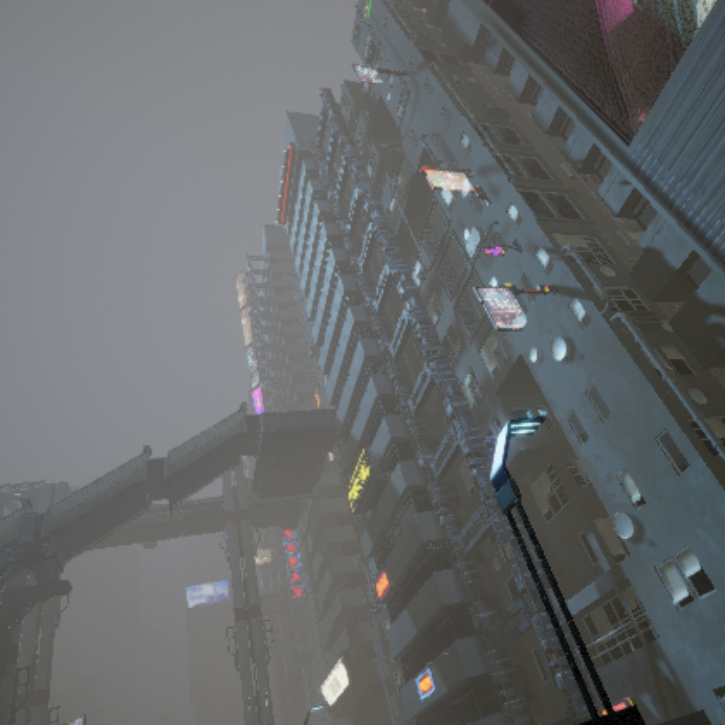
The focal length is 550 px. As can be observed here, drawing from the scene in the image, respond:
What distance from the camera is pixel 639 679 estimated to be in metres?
17.6

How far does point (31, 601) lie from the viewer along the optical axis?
35.2 m

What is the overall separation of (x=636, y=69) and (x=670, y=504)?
30799 millimetres

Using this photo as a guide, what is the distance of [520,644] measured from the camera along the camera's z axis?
24098 mm

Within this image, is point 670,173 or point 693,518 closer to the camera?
point 670,173

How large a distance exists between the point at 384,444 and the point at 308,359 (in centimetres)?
3765

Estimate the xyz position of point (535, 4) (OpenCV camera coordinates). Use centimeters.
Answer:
(933, -1913, 2901)

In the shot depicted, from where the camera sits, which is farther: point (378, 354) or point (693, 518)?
point (378, 354)

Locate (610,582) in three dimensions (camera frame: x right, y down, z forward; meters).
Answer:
(8.69, 7.69, 18.75)

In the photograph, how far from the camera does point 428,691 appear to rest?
26.3 m

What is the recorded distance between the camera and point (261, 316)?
74.1 metres

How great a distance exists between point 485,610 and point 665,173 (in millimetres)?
18646

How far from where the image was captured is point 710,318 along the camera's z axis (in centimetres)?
1631

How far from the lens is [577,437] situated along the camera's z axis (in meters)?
20.1

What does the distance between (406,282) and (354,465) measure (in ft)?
45.3

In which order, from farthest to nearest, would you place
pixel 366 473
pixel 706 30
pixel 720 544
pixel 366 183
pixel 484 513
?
pixel 366 183
pixel 366 473
pixel 484 513
pixel 720 544
pixel 706 30

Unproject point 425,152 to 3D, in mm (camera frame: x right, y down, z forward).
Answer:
(3758, -12231, 32081)

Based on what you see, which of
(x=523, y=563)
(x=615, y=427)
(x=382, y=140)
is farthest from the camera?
(x=382, y=140)

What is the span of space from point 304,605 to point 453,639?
56858 millimetres

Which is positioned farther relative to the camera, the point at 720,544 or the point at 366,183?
the point at 366,183

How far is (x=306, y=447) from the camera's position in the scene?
44198mm

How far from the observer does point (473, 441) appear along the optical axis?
24014mm

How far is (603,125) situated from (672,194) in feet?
12.0
